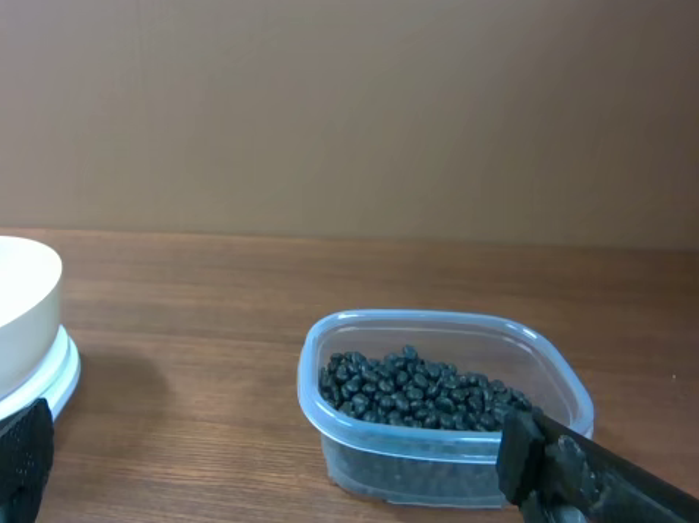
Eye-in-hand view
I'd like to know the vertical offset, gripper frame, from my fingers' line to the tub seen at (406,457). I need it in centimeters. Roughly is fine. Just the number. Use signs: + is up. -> -12
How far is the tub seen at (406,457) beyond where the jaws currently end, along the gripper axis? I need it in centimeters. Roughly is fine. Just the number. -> 10
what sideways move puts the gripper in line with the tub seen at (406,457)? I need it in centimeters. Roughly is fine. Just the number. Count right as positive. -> 6
